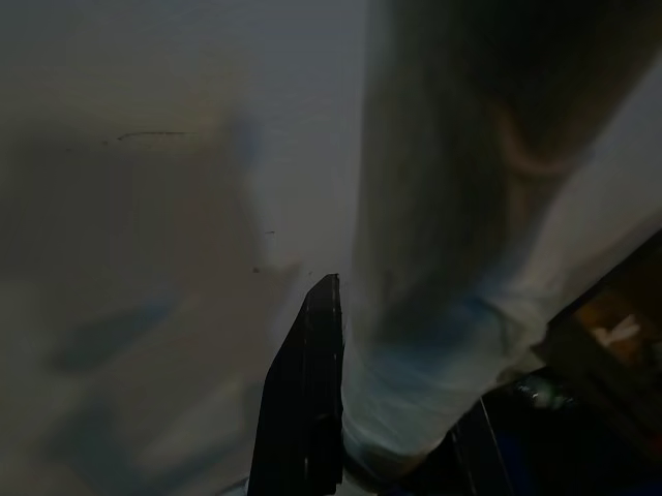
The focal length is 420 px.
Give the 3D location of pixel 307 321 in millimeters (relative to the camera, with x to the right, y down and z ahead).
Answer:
(-5, 15, 84)

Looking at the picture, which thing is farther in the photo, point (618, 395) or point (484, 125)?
point (618, 395)

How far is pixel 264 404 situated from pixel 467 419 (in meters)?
0.033

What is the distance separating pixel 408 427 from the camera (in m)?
0.059

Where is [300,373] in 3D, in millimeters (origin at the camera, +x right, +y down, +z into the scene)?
(-6, 22, 72)

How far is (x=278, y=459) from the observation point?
6.2cm

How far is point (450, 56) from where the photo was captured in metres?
0.054

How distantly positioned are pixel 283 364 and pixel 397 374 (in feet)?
0.083

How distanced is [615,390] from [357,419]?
1135 mm

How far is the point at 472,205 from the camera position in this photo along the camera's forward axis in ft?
0.155

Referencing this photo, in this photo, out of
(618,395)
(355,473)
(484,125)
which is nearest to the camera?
(484,125)

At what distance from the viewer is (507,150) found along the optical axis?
1.81 inches

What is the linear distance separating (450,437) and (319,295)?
0.133 ft

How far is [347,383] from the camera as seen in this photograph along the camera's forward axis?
0.063 meters

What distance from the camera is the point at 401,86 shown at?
0.062 metres

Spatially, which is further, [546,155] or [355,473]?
[355,473]

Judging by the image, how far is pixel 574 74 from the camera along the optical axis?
49 mm

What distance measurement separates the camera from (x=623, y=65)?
5.0cm

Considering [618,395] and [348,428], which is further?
[618,395]

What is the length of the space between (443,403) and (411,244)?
0.023 meters

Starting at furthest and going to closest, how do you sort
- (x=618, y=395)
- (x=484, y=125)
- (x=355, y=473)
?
(x=618, y=395)
(x=355, y=473)
(x=484, y=125)

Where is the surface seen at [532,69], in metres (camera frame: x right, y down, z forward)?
(0.023, -0.021, 0.049)

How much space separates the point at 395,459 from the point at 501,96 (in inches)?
2.10
